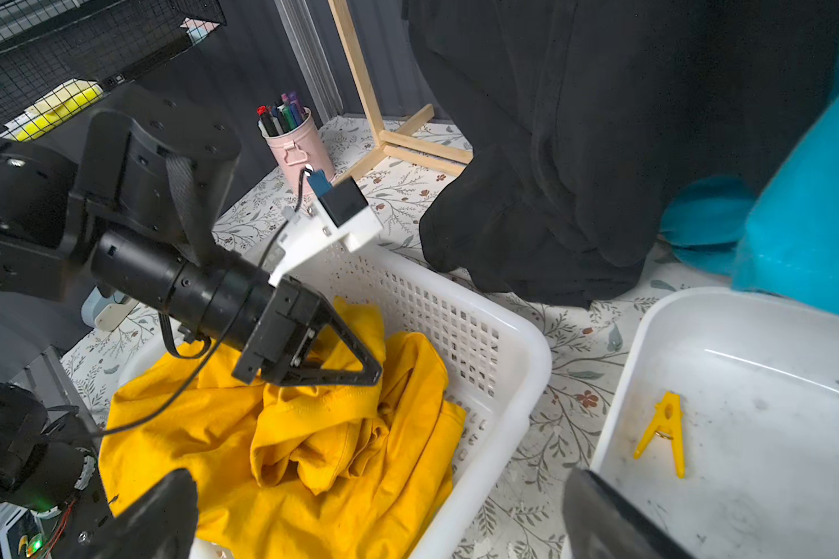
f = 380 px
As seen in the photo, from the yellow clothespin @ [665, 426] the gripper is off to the left.
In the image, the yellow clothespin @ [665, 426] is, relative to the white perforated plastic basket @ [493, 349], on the right.
